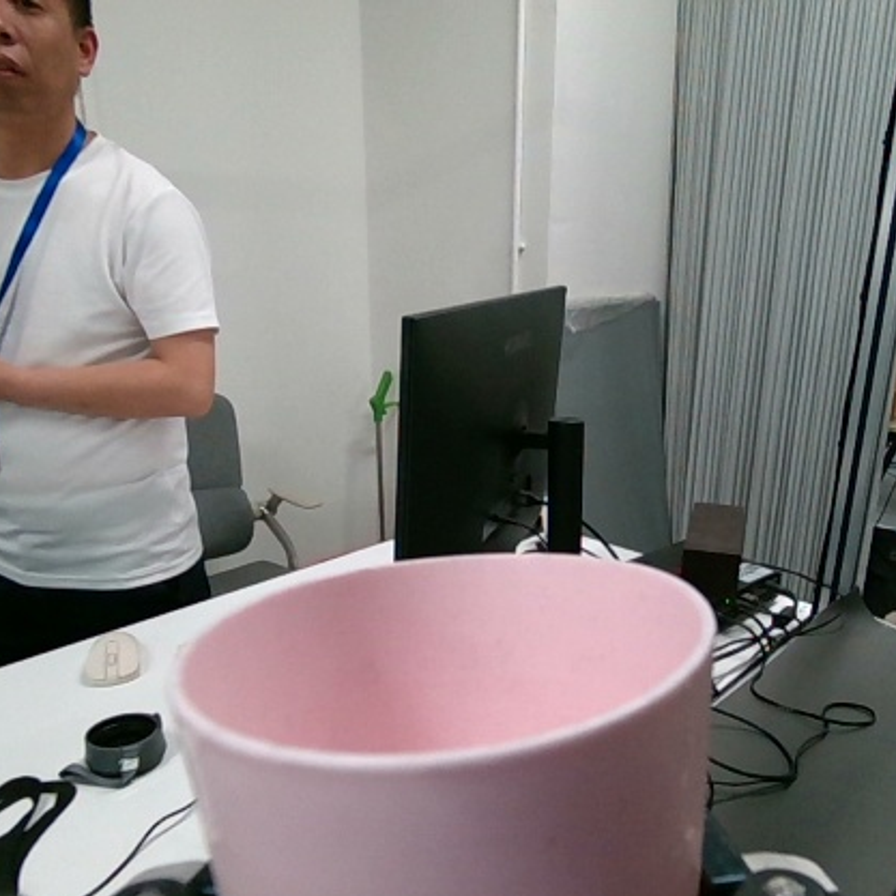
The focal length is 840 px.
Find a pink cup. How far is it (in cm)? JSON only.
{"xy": [445, 804], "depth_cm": 8.2}
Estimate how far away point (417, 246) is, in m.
2.45
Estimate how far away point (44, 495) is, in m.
1.13
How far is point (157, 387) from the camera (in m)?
1.11
